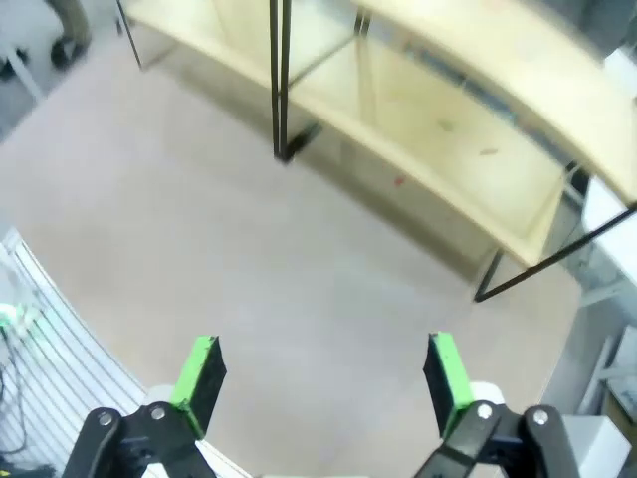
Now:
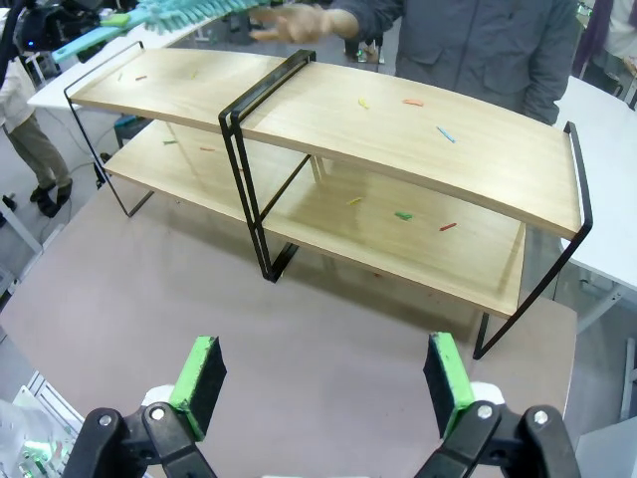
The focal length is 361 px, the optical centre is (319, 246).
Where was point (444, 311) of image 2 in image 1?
[456, 241]
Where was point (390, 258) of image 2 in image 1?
[421, 166]
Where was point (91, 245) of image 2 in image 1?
[96, 96]
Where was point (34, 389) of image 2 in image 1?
[9, 246]
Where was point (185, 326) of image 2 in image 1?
[178, 193]
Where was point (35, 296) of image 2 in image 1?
[27, 144]
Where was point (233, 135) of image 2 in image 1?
out of view
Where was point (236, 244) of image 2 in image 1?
[252, 117]
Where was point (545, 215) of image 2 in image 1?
[608, 170]
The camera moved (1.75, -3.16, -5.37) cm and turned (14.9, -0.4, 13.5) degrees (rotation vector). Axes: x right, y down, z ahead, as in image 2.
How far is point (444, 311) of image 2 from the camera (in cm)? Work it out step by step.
Match in image 1: (456, 241)
Lens distortion: too large to triangulate
Depth ~ 62.2 cm
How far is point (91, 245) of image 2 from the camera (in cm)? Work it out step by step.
Match in image 1: (96, 96)
Lens distortion: too large to triangulate
Depth ~ 74.3 cm
